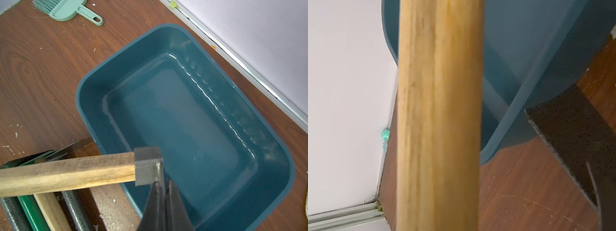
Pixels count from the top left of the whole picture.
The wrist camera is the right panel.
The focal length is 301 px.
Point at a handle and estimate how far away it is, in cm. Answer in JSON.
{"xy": [440, 65], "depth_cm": 7.9}
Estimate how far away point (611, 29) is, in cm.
17.9
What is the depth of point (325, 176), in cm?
61.2
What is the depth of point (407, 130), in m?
0.08
